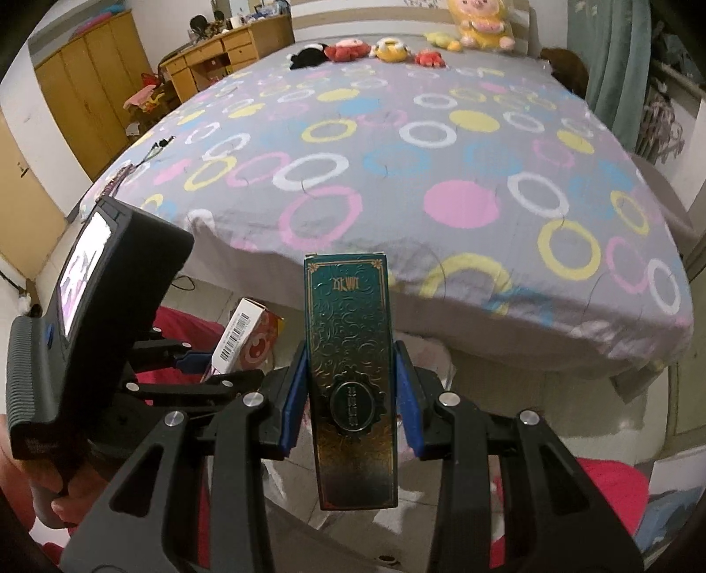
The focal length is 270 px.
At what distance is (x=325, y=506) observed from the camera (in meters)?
0.090

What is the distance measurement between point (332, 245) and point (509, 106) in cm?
62.1

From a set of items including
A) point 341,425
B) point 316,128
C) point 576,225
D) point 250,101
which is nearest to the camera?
point 341,425

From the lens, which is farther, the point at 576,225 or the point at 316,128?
the point at 316,128

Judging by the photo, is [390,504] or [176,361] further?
[176,361]

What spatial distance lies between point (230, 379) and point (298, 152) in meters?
0.395

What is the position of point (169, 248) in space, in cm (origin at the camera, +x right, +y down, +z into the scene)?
(-6.2, -1.2, 7.6)

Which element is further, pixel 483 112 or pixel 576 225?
pixel 483 112

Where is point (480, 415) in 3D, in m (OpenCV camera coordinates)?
(0.037, 0.039, 0.066)

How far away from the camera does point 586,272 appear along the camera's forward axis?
0.786 ft

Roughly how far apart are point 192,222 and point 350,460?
41.9 centimetres

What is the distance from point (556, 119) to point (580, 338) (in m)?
0.609

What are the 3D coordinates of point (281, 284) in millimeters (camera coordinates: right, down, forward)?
(-121, 3, 451)

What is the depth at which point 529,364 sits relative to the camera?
0.422 m

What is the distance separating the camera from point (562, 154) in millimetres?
375

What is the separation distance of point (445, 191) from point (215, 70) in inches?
103.15

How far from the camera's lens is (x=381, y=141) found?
420mm

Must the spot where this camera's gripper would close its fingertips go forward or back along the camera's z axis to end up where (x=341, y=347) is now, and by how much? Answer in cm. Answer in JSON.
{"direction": "back", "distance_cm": 2.4}

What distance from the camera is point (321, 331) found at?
10.6cm

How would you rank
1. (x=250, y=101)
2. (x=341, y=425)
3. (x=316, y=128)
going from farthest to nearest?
(x=250, y=101), (x=316, y=128), (x=341, y=425)

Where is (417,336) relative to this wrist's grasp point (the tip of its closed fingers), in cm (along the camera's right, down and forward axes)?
(11.0, 5.7, 33.1)

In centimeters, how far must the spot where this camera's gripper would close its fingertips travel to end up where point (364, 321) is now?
3.0

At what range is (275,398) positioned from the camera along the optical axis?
3.13 inches

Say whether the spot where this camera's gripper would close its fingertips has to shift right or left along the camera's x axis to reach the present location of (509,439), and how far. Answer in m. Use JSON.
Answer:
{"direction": "right", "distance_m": 0.044}

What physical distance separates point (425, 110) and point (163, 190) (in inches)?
22.97

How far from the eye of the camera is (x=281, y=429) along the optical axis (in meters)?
0.067

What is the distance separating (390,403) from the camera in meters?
0.101
